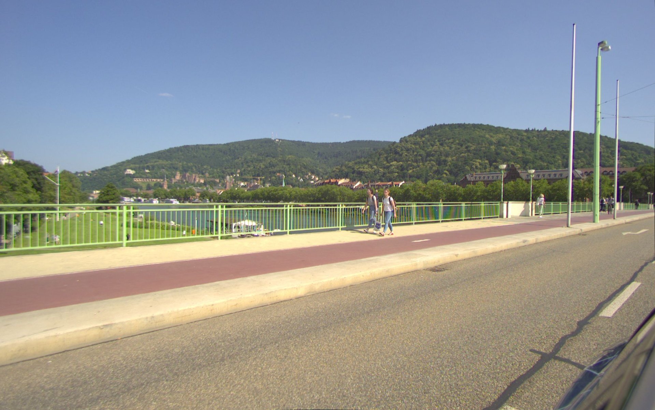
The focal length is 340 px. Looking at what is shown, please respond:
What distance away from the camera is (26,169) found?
75.3 m

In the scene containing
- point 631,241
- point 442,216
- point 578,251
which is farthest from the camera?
point 442,216

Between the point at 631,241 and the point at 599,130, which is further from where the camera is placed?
the point at 599,130

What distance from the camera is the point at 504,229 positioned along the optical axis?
14322mm

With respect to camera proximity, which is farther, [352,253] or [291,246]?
[291,246]

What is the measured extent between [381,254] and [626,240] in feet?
36.3

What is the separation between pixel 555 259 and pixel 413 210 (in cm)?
791

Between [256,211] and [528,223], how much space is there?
14.6 m

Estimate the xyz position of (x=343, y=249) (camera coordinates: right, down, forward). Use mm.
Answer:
(524, 1177, 8622)

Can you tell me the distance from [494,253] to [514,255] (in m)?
0.49

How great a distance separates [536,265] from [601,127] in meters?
18.9

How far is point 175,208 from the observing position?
9.06m

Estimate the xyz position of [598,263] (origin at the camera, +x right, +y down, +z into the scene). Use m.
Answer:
(6.54, 1.42, 8.05)

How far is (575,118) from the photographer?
55.8 feet

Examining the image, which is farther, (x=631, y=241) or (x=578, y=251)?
(x=631, y=241)

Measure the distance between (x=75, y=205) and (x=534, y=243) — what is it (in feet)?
45.2

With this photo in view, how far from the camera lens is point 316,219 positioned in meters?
12.3

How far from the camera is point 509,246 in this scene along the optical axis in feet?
34.7

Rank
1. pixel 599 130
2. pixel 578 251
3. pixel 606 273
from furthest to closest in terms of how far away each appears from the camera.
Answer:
1. pixel 599 130
2. pixel 578 251
3. pixel 606 273

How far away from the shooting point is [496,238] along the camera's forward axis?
36.7ft

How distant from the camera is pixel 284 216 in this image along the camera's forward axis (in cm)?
1139

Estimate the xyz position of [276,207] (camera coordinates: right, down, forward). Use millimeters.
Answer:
(-1558, 208, 11222)

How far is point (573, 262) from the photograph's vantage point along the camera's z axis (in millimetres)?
8022
